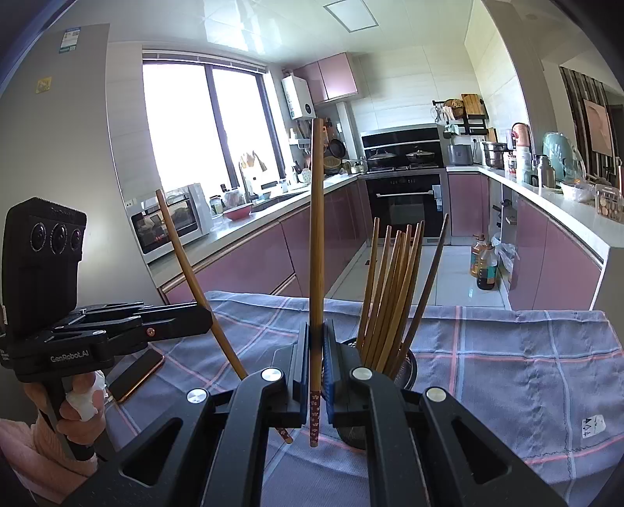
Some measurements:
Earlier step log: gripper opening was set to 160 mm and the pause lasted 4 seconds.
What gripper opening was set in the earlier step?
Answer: The gripper opening was set to 160 mm.
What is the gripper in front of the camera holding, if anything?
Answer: A wooden chopstick
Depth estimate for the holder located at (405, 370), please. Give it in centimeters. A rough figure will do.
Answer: 19
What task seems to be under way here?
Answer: Chopsticks seem to be getting moved one at a time to or from a dark round holder.
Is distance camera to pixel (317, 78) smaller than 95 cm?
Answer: no
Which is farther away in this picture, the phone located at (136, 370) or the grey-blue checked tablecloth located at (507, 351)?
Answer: phone
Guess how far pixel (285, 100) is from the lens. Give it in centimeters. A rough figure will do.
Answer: 209
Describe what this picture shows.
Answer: A gripper holds a wooden chopstick upright over a table with a checked cloth, beside a dark holder full of chopsticks and a second hand-held gripper, with a kitchen with pinkish-purple cabinets behind.
